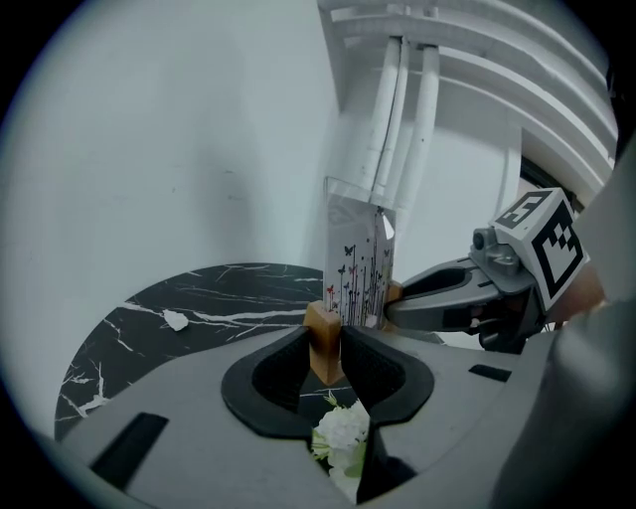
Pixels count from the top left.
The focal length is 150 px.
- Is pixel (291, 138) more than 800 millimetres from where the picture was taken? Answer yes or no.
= no
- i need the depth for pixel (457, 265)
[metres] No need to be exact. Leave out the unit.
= 0.13
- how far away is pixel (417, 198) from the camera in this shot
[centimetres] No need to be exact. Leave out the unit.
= 66
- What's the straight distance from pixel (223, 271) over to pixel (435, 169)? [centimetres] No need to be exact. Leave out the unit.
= 101
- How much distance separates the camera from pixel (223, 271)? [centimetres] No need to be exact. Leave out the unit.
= 40
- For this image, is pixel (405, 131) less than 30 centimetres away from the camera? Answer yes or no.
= no
